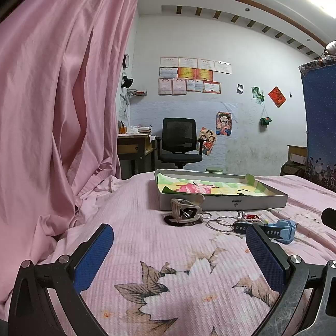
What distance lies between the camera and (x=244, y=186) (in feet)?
1.72

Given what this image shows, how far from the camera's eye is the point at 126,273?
0.14m

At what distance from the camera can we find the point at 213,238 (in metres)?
0.19

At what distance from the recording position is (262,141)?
226.0cm

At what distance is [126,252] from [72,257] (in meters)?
0.12

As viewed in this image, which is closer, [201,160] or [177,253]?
[177,253]

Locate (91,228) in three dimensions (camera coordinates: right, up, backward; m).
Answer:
(-0.126, -0.095, -0.225)

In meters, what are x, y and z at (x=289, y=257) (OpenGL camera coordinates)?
(0.062, -0.045, -0.054)

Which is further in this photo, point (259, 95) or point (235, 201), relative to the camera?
point (259, 95)

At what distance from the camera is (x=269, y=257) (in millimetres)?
62

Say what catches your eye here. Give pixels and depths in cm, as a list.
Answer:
- watch (273, 229): 18.9 cm

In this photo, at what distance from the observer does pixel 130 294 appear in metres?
0.11

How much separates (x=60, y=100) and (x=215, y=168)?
2091mm

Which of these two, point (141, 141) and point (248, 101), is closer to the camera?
point (141, 141)

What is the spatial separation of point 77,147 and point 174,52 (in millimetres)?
2346

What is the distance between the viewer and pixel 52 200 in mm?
358

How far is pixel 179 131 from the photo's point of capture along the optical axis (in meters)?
2.06

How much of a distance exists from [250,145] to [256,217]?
2.34 metres
